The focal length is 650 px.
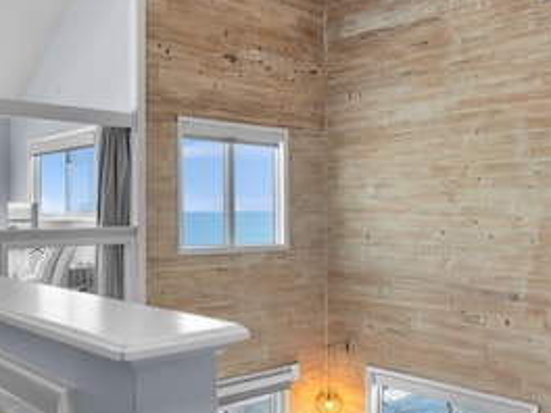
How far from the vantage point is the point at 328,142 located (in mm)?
6242

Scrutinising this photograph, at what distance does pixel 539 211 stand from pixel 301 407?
2.69 meters

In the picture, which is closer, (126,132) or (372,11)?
(126,132)

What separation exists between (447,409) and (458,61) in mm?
2819

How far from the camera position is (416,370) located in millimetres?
5476

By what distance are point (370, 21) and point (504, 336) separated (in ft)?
9.53

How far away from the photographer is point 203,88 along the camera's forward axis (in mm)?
5312

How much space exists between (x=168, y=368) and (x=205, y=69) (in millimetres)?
4843

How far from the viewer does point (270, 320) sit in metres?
5.70

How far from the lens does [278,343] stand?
18.8ft

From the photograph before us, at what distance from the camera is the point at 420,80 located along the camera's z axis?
5551mm

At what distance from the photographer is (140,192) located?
4927mm

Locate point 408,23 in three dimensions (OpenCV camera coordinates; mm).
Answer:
(1111, -1555, 5638)

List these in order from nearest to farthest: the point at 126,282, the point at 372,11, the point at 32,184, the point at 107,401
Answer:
the point at 107,401 → the point at 126,282 → the point at 372,11 → the point at 32,184

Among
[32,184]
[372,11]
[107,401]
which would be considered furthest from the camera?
[32,184]

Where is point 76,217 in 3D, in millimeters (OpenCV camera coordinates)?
(-1936, 112, 6152)

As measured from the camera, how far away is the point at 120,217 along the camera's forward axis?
4884 millimetres

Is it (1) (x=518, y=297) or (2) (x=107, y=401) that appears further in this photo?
(1) (x=518, y=297)

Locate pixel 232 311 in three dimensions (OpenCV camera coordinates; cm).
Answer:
(-37, 89, 546)

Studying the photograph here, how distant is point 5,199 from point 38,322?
24.5 ft

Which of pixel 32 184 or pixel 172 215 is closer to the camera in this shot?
pixel 172 215

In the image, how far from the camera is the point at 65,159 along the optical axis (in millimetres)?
6609

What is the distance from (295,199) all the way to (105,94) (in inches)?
76.1
